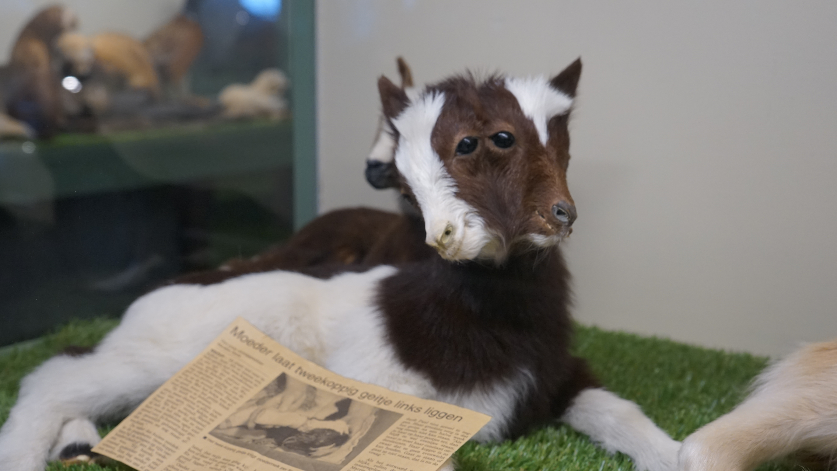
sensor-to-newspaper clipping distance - 0.66 m
